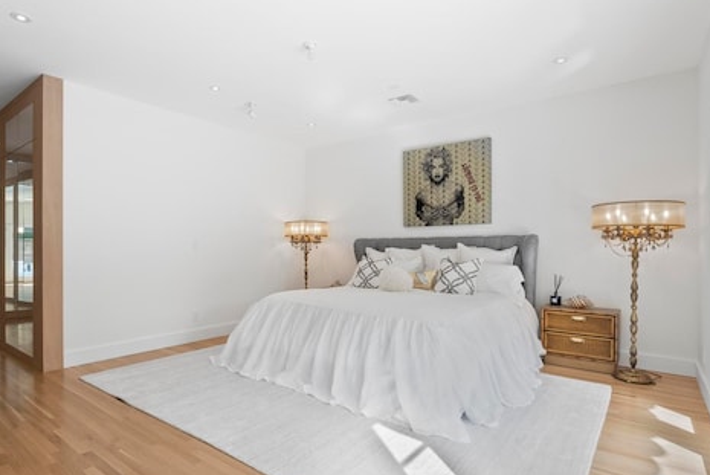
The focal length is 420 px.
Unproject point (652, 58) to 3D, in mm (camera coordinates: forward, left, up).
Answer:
(3621, -2274, 1376)

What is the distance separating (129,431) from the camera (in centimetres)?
229

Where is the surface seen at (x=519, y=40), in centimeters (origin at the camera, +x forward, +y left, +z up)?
(316, -113, 138)

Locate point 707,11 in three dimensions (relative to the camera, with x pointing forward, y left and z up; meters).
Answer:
(2.95, -2.16, 1.39)

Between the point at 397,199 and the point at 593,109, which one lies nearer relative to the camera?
the point at 593,109

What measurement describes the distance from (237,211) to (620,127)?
13.3 ft

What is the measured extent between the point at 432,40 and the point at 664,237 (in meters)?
2.57

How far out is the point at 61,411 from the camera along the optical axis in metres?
2.51

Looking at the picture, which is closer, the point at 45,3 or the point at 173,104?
the point at 45,3

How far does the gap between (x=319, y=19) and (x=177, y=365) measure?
3.04 meters

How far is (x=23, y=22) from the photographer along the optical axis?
8.41ft

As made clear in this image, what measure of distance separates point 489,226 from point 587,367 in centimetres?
162

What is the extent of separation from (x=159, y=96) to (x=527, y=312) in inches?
160

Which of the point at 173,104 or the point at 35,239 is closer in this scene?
the point at 35,239

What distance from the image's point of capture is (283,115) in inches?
185

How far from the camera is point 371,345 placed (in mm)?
2829

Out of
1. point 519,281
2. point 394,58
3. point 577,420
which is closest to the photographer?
point 577,420

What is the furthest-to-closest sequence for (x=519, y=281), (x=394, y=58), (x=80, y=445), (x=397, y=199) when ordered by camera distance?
(x=397, y=199) → (x=519, y=281) → (x=394, y=58) → (x=80, y=445)

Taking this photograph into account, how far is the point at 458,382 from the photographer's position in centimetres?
261

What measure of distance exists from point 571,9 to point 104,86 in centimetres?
377

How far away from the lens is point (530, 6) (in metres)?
2.73

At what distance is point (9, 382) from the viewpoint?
9.91 ft

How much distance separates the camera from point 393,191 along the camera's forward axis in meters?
5.41
